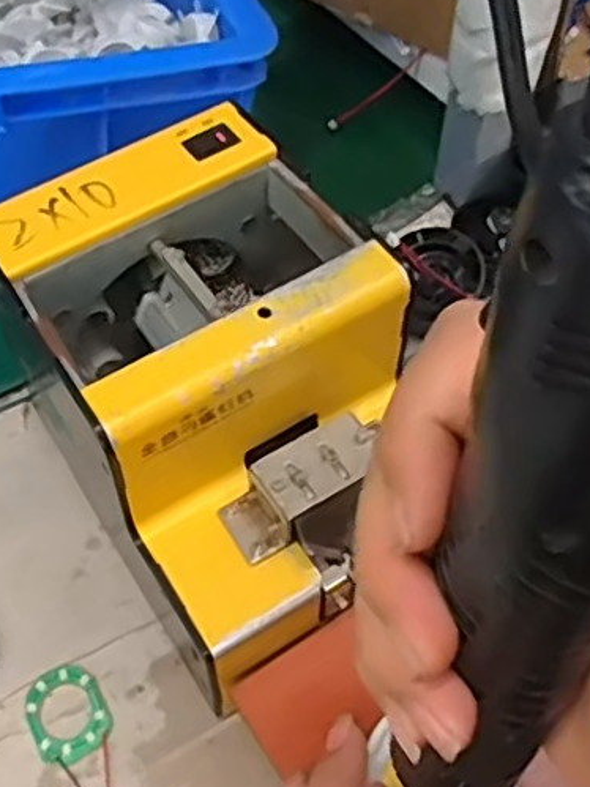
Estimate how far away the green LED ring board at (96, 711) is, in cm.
37.4
